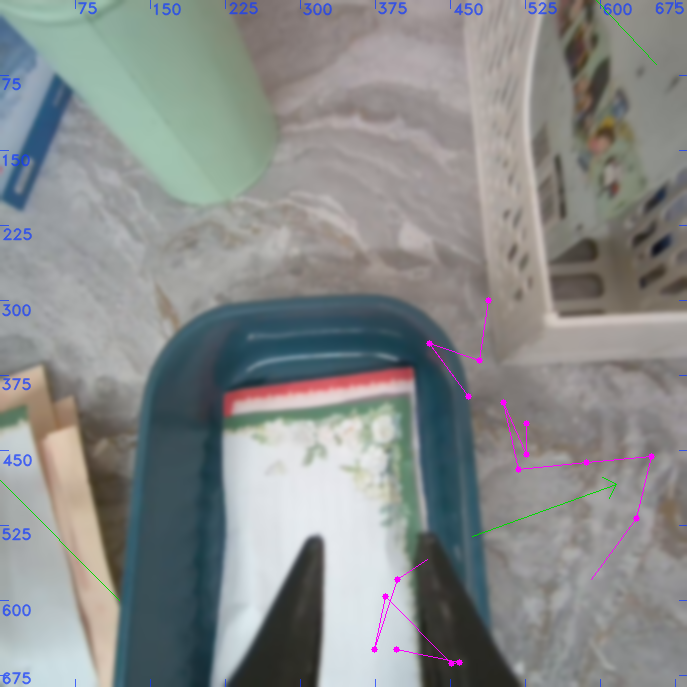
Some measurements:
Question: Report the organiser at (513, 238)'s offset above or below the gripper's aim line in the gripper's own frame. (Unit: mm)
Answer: 40 mm up in the tool frame.

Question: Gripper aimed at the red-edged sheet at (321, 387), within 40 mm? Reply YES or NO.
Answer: NO

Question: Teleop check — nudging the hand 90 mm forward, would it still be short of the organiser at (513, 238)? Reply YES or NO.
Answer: YES

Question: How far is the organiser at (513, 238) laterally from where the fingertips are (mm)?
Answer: 75 mm right to line up with the organiser at (513, 238).

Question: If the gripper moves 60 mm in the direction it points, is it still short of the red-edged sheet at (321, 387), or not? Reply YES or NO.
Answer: YES

